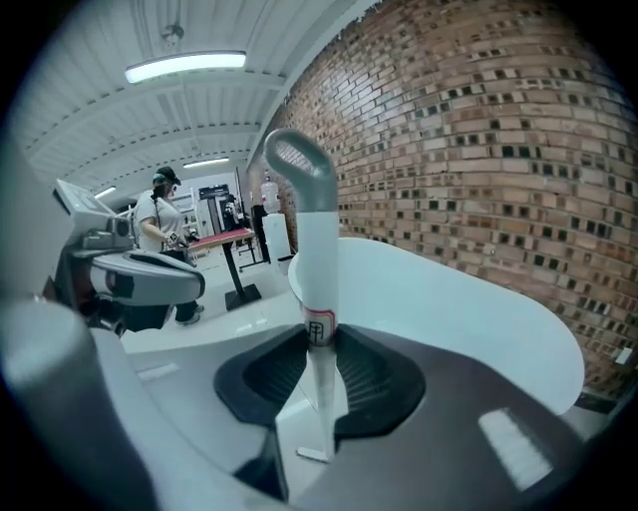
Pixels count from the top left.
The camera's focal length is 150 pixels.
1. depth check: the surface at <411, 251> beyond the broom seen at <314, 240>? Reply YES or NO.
YES
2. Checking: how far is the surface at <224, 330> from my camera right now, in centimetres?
About 108 cm from the camera.
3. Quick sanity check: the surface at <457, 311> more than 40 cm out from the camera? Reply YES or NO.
YES
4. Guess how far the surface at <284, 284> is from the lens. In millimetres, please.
Estimated at 1806 mm.
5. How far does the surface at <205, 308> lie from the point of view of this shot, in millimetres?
The surface at <205, 308> sits about 1379 mm away.
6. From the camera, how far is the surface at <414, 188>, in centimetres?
I'd estimate 69 cm.
